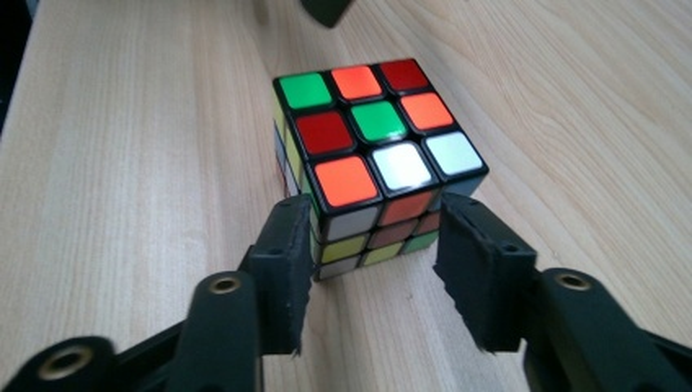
Report the point-to-point distance between the cube seen at (371,147) and point (570,196). Report lengths in inches. Format: JSON

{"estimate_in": 5.3}

Tell me the distance from the viewpoint to the cube seen at (371,147). Report lengths in inches. Format: JSON

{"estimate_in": 4.0}

is point (642,285) further away than 3 inches from cam
Format: JSON

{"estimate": true}

Point (196,59) closer than point (258,211)? Format: JSON

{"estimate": false}

